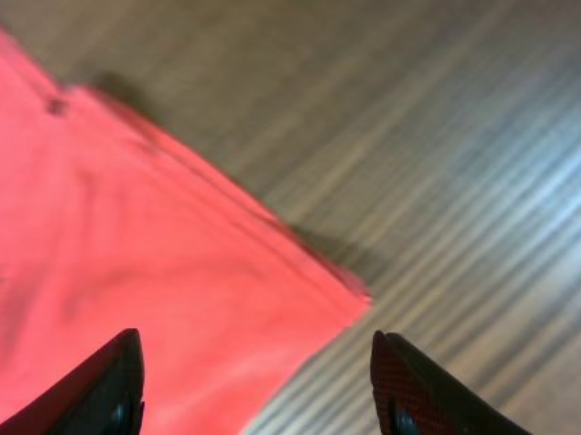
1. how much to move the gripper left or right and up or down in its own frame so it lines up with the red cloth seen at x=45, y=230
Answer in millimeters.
Move 108 mm to the left and 34 mm down.
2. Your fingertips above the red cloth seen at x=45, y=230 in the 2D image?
No.
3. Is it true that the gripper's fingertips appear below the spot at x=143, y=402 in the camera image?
No.
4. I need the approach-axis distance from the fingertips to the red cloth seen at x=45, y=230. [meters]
0.111 m from the fingertips.
